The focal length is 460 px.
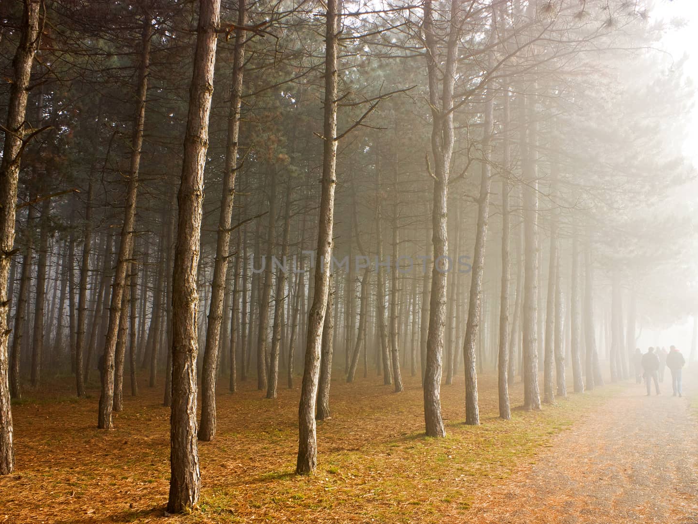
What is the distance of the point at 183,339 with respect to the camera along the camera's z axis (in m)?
5.21

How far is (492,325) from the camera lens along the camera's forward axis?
3151 cm

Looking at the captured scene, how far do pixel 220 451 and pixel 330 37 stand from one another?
726 cm

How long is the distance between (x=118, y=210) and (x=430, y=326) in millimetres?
15173

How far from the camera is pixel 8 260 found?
613 centimetres

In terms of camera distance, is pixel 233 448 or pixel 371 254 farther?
pixel 371 254

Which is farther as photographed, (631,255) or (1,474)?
(631,255)

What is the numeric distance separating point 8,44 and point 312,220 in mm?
12790

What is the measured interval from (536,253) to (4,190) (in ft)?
42.9

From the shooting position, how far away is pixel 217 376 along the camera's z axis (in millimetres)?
20462

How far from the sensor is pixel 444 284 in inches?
379

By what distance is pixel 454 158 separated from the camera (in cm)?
1359

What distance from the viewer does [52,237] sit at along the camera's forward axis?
1289 centimetres

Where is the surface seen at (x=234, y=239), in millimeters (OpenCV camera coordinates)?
(-4627, -900, 18842)

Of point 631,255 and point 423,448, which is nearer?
point 423,448

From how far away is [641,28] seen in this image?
1444 cm

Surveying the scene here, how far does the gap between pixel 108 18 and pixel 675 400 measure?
825 inches

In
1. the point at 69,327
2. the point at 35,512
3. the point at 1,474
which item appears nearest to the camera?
the point at 35,512

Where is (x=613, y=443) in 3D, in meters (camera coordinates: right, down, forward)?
(5.29, 3.64, 9.12)

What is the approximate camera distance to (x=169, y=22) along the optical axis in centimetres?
1081

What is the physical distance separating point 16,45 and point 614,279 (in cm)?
2706

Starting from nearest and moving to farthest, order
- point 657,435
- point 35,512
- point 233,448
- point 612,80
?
point 35,512 < point 233,448 < point 657,435 < point 612,80

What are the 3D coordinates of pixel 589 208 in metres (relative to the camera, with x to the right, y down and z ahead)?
(9.71, -2.18, 18.44)
